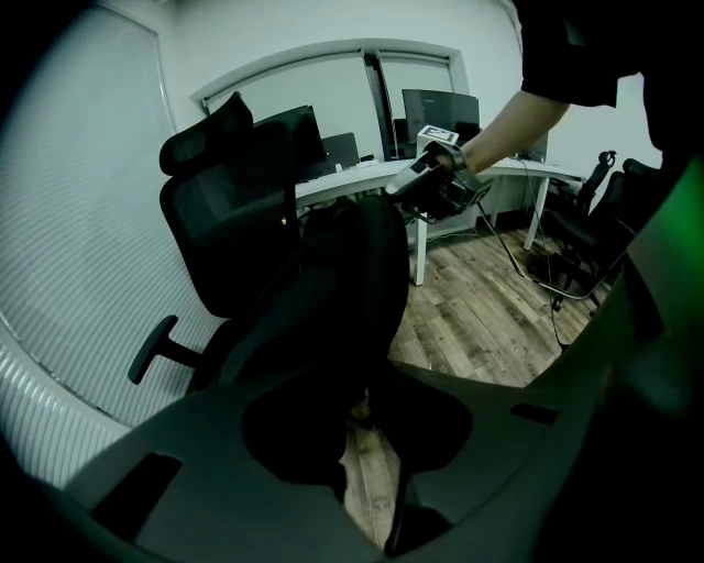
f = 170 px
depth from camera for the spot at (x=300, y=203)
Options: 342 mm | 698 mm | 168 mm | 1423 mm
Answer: 698 mm
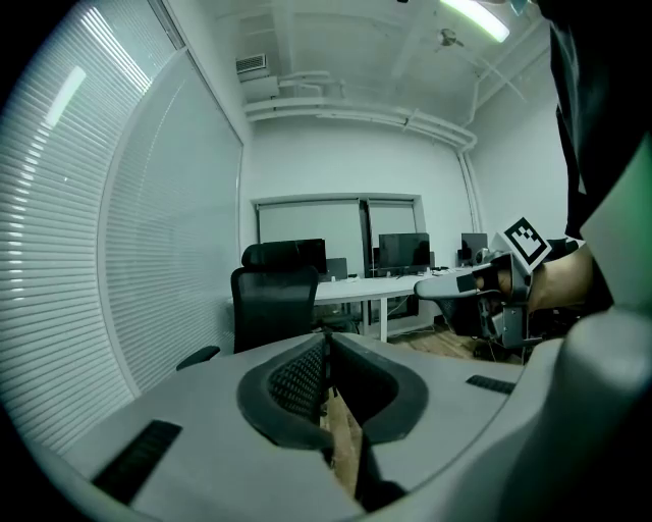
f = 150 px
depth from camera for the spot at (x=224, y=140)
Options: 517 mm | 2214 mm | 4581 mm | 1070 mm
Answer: 1070 mm
